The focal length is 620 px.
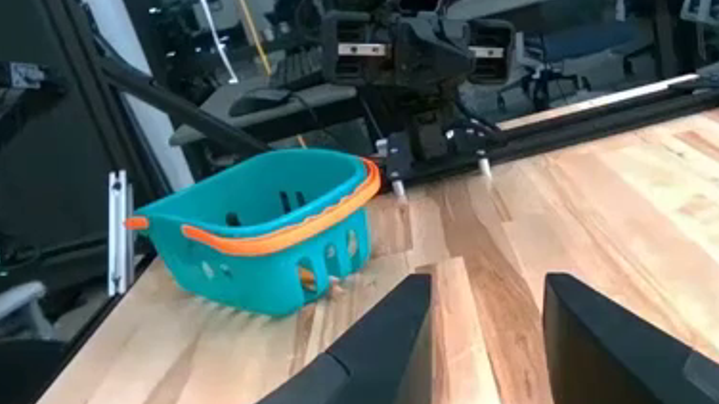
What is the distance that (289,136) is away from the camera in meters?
1.224

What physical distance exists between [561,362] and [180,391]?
43.7cm

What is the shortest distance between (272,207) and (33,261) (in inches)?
15.11

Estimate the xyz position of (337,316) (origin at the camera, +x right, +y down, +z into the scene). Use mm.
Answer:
(-16, 93, 509)

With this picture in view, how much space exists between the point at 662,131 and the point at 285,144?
0.736 meters

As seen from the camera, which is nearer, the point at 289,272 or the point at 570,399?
the point at 570,399

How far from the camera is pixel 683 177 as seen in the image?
558mm

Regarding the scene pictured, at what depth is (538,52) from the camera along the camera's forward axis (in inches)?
125.86

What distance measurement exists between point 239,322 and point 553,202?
0.314m

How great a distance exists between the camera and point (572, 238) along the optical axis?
51.8 cm

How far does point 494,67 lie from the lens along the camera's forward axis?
23.33 inches

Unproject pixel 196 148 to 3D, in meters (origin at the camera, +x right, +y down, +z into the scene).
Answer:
(-0.221, -0.074, 0.884)

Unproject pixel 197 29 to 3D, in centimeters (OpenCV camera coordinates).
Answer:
(-86.7, -94.1, 348.3)

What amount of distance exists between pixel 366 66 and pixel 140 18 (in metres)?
3.184

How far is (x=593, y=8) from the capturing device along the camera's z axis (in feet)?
10.410

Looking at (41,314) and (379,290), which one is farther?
(41,314)

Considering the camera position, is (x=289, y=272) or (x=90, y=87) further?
(x=90, y=87)

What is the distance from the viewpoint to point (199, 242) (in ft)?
1.731

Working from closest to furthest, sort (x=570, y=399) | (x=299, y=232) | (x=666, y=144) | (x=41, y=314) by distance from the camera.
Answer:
1. (x=570, y=399)
2. (x=299, y=232)
3. (x=666, y=144)
4. (x=41, y=314)

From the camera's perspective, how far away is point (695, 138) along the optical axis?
2.095 ft

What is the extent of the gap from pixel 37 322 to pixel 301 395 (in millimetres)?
913

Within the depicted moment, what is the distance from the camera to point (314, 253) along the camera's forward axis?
50.0cm

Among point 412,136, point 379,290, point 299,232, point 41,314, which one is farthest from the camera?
point 41,314
